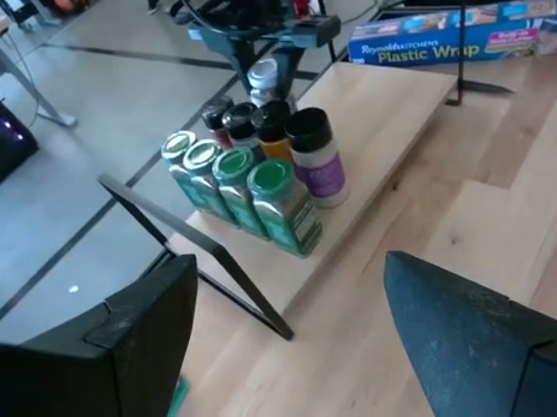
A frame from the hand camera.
Quick check: width of the small jar located at [286, 212]? No need to be exact.
2 inches
Based on this photo, what's the distance between the purple label located at [324, 178] and the white lid located at [262, 73]?
[A] 4 inches
[B] 6 inches
B
the depth at the purple label?
[A] 11 inches
[B] 16 inches
[C] 25 inches
[D] 38 inches
B
